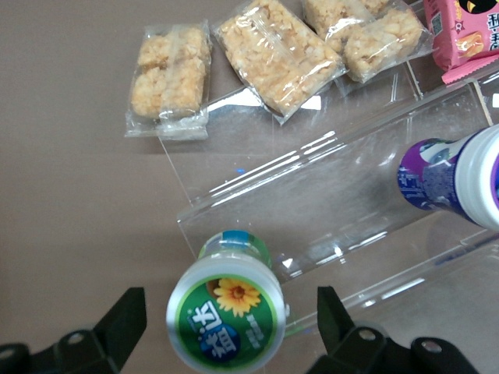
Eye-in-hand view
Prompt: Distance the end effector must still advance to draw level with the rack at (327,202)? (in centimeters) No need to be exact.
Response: Along the tool axis, the rack at (327,202) sits beyond the tool tip by 15 centimeters.

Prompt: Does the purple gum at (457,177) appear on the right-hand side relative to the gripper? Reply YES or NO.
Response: YES

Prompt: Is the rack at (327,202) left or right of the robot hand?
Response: Relative to my fingers, the rack at (327,202) is on my right.

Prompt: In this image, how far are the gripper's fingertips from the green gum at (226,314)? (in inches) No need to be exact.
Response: The green gum at (226,314) sits 1 inch from the gripper's fingertips.

